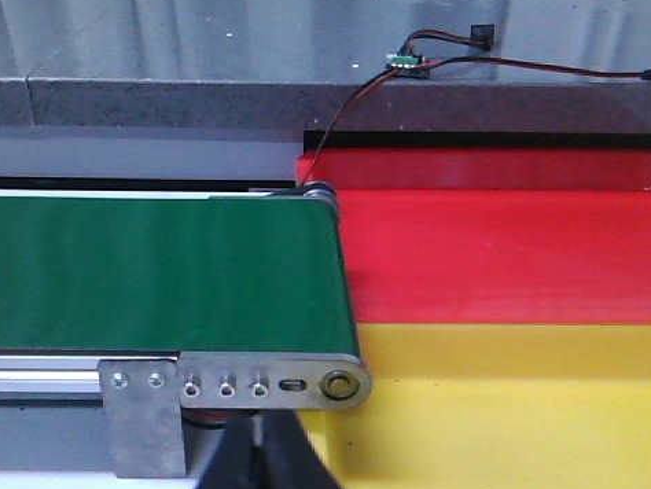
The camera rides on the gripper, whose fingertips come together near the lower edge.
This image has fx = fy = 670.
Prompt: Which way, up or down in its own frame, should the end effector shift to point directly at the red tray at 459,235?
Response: Down.

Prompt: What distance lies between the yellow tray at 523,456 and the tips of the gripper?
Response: About 9.8in.

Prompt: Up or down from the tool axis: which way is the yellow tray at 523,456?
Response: Down.

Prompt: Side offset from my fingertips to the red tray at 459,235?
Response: 5.8in right.

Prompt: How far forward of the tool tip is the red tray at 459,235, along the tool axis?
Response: About 15.6in.

